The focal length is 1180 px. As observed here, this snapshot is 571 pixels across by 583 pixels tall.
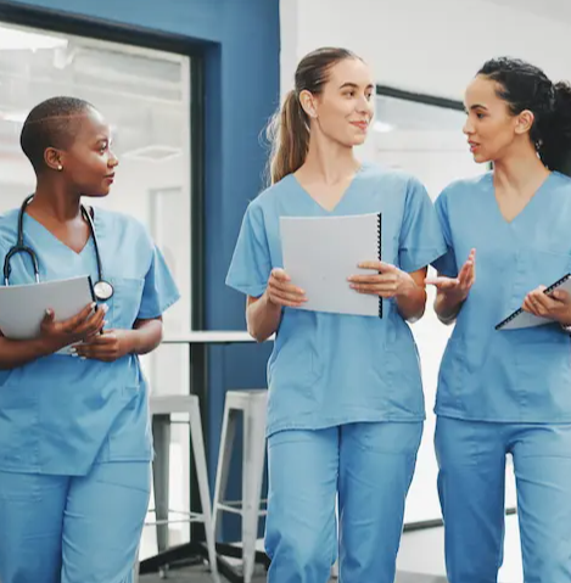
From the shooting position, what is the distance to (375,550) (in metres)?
2.16

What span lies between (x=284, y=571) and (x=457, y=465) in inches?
16.3

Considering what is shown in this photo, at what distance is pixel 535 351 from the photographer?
7.55 ft

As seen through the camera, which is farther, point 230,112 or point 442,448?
point 230,112

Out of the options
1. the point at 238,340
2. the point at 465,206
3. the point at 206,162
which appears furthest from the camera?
the point at 206,162

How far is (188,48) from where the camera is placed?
459cm

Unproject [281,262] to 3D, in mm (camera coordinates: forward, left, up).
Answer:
(2270, 7, 56)

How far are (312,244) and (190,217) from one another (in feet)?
8.48

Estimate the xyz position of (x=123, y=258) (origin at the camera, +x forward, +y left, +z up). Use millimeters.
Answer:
(2137, 293, 59)

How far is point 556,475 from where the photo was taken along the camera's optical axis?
2.21 metres

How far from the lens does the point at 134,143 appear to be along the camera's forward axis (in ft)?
14.9

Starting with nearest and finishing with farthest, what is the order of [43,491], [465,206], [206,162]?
[43,491] < [465,206] < [206,162]

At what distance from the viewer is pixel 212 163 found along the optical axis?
4595mm

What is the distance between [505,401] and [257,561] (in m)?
2.20

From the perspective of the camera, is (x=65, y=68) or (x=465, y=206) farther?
(x=65, y=68)

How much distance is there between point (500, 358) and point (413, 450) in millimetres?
265

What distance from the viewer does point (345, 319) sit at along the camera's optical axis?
7.26 feet

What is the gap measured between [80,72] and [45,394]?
8.37 ft

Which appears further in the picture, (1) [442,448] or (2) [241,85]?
(2) [241,85]

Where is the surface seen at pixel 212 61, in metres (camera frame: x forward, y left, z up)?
(4.58, 0.28, 0.89)

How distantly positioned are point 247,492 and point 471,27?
8.32 feet

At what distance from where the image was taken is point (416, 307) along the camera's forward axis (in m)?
2.22

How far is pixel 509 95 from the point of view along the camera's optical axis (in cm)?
237
